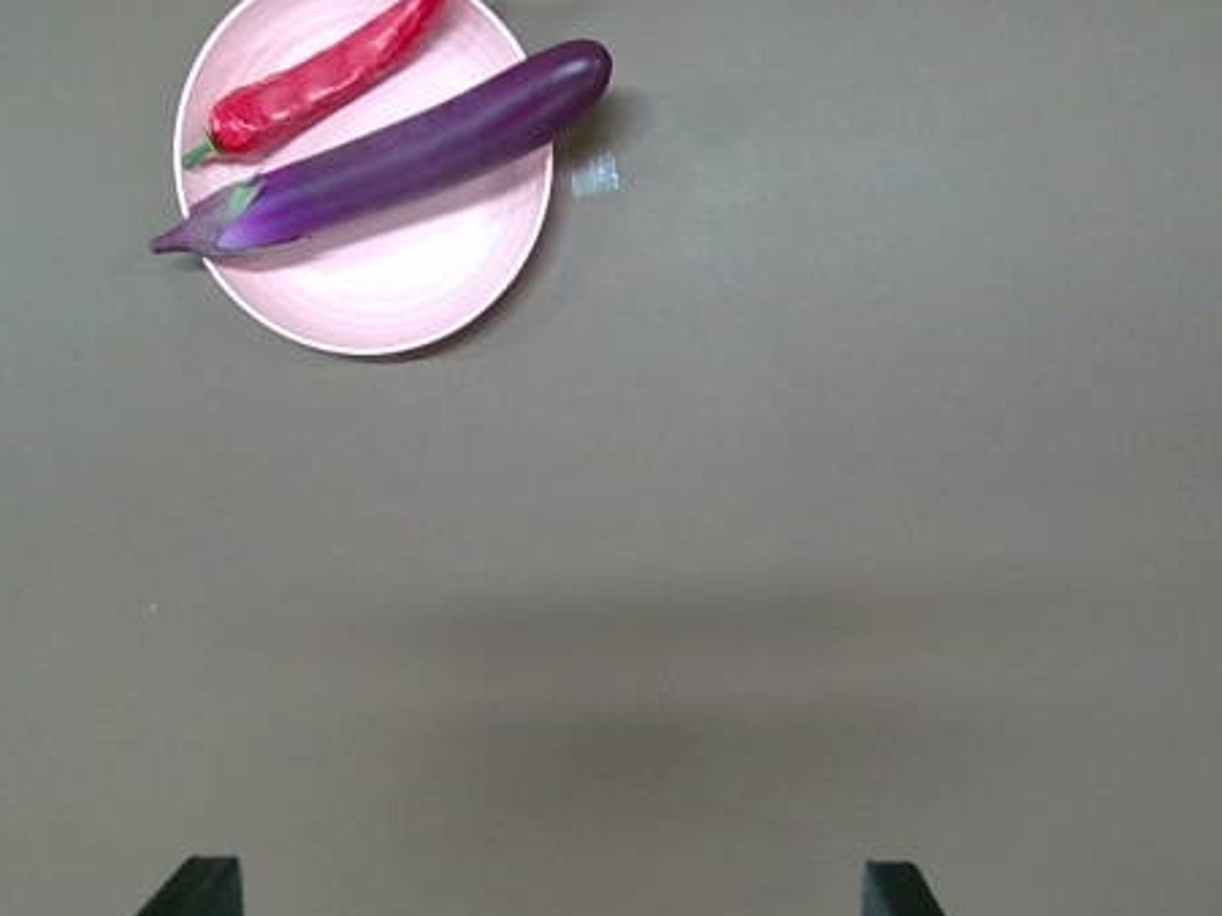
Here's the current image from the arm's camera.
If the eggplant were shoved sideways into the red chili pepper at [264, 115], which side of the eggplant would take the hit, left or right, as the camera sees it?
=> left
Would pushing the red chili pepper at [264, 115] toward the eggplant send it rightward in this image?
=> yes
